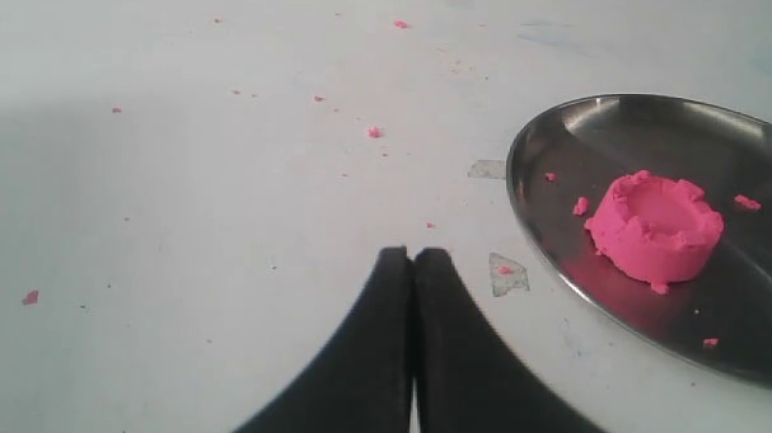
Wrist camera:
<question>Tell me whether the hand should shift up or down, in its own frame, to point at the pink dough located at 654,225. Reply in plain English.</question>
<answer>For pointing at the pink dough located at 654,225, the required vertical shift in the gripper frame is down.</answer>
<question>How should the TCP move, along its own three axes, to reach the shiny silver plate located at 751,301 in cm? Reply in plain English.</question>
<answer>You'd move 18.6 centimeters right, 13.8 centimeters down and 18.8 centimeters forward.</answer>
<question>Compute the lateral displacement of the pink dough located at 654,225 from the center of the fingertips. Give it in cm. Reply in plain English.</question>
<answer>Roughly 13.5 centimeters right.</answer>
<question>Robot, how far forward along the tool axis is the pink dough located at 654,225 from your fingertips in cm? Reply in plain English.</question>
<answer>20.6 centimeters from the fingertips.</answer>
